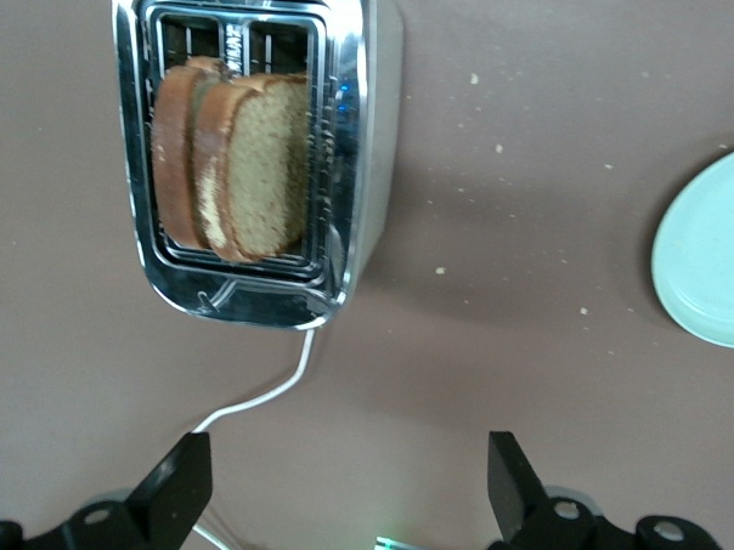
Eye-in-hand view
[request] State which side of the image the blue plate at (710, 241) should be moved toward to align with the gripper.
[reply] Left
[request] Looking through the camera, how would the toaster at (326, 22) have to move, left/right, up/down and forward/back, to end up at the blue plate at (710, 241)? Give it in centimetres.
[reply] Right: 33.4 cm, then down: 10.8 cm, then forward: 18.0 cm
